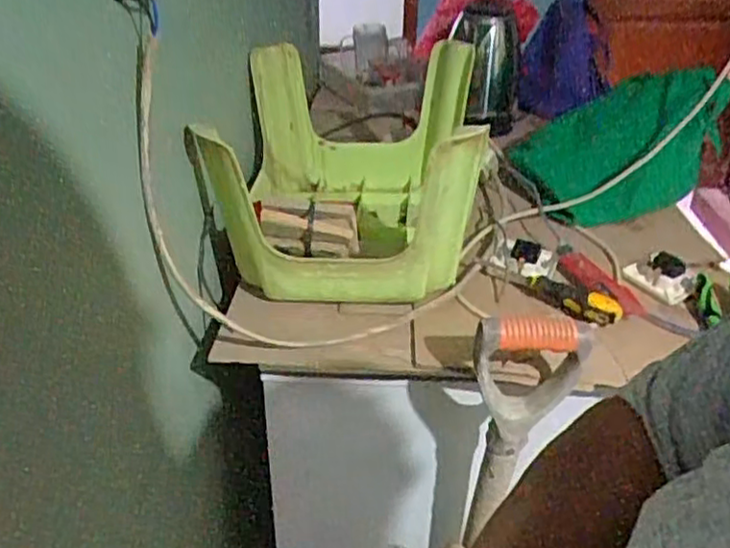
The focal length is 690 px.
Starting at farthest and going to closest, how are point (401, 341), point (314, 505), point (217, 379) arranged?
point (314, 505), point (217, 379), point (401, 341)

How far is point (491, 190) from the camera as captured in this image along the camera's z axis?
1.118 metres

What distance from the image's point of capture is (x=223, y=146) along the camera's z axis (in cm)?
73.2

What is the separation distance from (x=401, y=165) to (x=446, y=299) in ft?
1.146

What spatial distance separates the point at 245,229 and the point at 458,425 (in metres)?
0.356

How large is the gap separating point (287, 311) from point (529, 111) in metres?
0.820

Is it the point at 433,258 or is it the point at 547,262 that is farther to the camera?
the point at 547,262

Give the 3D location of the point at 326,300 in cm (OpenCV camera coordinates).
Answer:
(-4.7, 3.2, 83.7)

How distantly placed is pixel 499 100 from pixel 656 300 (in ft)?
1.800

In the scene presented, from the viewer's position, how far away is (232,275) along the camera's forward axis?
90.5cm

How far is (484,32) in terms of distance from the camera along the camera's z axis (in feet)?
3.850

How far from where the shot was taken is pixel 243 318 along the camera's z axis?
0.766 metres

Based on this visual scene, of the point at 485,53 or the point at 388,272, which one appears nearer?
the point at 388,272

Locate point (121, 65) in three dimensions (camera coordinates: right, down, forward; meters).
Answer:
(-0.225, -0.193, 0.641)

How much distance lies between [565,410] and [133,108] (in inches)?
21.16

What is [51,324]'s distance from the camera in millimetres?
767

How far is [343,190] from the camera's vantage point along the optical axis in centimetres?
113.1

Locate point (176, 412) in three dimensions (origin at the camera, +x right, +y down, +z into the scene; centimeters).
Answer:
(-24.2, 17.8, 88.7)

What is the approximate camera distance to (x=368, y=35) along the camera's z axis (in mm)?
1613

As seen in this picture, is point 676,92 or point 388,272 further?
point 676,92

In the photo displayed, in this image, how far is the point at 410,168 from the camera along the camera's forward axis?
3.723 feet

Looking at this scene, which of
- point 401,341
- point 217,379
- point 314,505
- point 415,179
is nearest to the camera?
point 401,341

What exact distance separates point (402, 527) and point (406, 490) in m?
0.068
